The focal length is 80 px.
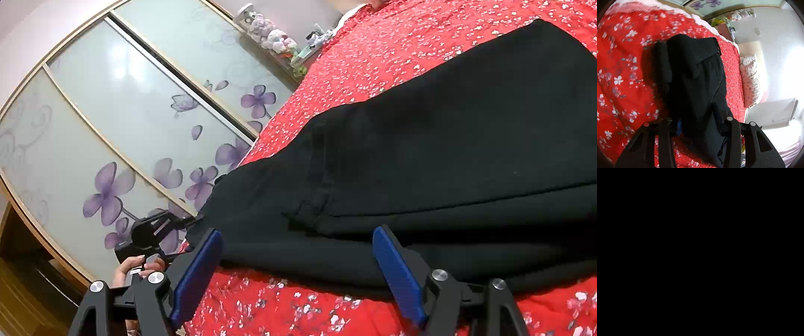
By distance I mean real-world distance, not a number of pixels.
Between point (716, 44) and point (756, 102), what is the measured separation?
1.25 meters

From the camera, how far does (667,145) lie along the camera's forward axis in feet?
0.14

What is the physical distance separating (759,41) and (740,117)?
1564mm

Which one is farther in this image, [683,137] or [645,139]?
[683,137]

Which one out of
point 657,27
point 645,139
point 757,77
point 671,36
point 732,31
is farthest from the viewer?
point 732,31

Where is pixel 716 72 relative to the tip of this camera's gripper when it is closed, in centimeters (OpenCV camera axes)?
(2.9, -5.8, 1.2)

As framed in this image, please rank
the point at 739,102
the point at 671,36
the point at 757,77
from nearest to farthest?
the point at 671,36
the point at 739,102
the point at 757,77

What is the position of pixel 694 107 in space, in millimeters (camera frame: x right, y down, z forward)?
(-7, 25, 86)

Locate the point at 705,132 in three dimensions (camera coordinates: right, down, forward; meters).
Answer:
(0.008, 0.066, 0.096)

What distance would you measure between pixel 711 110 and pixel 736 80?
1.933ft

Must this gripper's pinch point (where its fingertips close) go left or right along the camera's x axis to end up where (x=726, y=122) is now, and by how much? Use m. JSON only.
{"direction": "right", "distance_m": 0.028}

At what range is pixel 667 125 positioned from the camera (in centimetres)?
6.6

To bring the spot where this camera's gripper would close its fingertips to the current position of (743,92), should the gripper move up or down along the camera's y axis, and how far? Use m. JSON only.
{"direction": "down", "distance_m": 0.073}

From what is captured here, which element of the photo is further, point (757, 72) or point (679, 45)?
point (757, 72)

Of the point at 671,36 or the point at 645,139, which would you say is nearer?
the point at 645,139

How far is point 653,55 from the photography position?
7.2 cm

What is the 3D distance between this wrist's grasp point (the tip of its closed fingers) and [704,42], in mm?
117

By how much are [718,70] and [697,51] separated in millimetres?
65

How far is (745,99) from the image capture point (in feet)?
3.44

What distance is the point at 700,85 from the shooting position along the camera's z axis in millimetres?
95

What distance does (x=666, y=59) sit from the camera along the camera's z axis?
7.3cm

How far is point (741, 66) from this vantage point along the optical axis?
96.2 cm

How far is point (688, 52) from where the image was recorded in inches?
3.14

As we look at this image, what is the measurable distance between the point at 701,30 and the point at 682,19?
0.277 feet

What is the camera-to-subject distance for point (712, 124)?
109 mm

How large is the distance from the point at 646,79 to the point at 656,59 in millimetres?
23

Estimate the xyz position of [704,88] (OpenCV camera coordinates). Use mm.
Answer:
(6, 4, 102)
